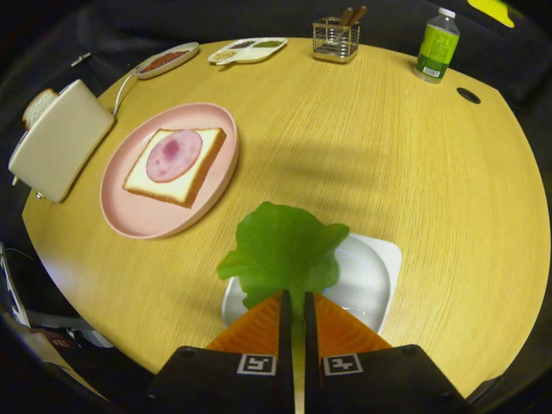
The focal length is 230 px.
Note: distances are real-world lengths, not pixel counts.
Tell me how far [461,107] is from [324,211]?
0.332m

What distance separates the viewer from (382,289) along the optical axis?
166 millimetres

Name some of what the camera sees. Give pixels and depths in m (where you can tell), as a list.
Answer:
- small oval dish (167, 60): 0.444 m
- wire holder (336, 40)
- white tray (377, 275): 0.172 m
- divided white dish (248, 50): 0.377 m

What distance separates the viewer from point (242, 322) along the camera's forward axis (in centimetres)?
10.5

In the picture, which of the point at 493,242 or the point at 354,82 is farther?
the point at 354,82

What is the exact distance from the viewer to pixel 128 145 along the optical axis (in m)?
0.262

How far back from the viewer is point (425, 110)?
0.250 metres

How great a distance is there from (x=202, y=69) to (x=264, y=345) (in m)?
0.555

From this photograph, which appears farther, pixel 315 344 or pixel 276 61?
pixel 276 61

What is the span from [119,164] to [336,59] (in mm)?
407

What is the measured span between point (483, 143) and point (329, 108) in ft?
0.791

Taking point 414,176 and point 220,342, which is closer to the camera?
point 220,342

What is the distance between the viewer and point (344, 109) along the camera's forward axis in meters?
0.268

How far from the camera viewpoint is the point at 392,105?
0.261m

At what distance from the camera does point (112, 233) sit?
0.245 metres

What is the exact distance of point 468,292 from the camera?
14.5 cm

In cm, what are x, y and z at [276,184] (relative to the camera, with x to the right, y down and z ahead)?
(0.0, -2.7, 23.4)

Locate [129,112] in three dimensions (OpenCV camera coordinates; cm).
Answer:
(-32.8, -23.2, 37.4)
